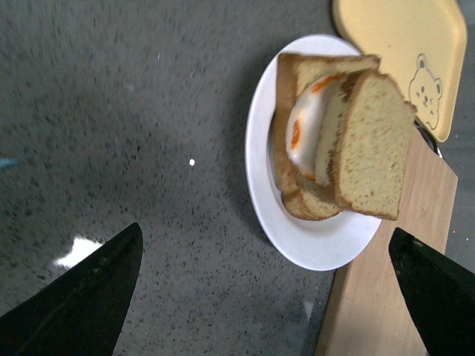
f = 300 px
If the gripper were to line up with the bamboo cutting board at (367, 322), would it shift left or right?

right

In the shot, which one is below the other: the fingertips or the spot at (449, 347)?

the spot at (449, 347)

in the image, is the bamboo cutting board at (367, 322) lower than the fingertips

yes

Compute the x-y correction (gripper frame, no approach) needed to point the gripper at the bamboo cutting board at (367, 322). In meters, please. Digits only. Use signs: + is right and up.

(0.134, -0.231)

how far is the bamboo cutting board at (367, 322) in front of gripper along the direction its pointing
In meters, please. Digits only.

0.125

